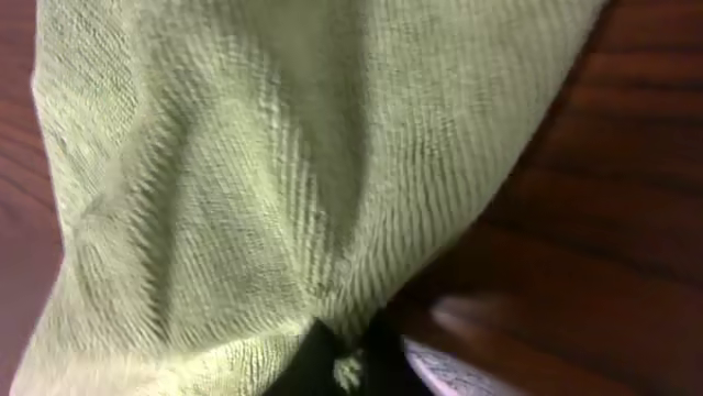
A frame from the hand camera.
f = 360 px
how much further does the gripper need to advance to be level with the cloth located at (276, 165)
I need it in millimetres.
21 mm.

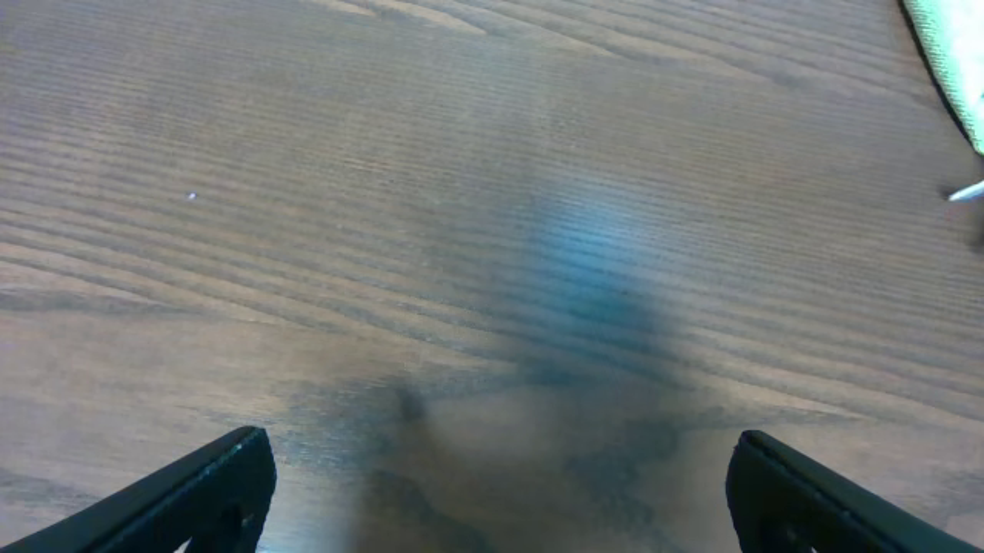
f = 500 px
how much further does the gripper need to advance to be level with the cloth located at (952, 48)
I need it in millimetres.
245 mm.

